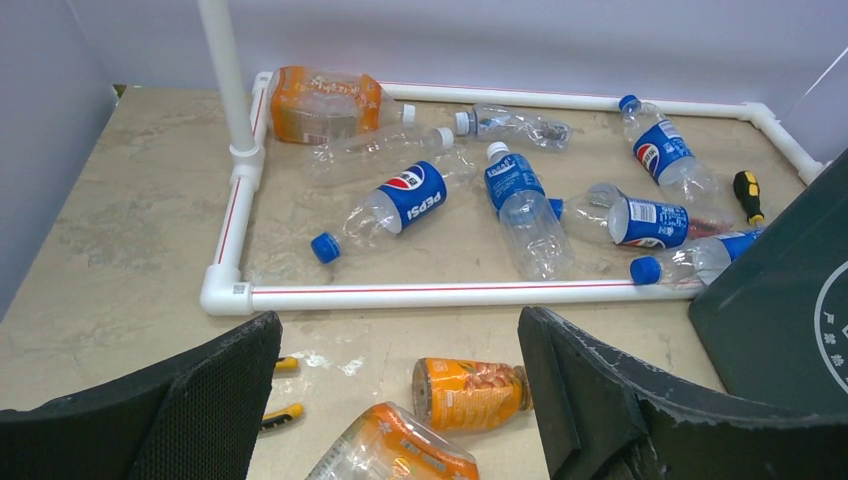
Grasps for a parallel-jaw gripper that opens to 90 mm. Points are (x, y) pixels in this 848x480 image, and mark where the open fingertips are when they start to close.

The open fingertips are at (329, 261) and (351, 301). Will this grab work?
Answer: No

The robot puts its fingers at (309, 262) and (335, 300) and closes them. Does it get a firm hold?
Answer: No

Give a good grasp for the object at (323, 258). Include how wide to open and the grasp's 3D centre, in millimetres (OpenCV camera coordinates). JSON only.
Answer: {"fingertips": [[309, 238], [345, 281]], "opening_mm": 72, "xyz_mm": [-114, 19, 480]}

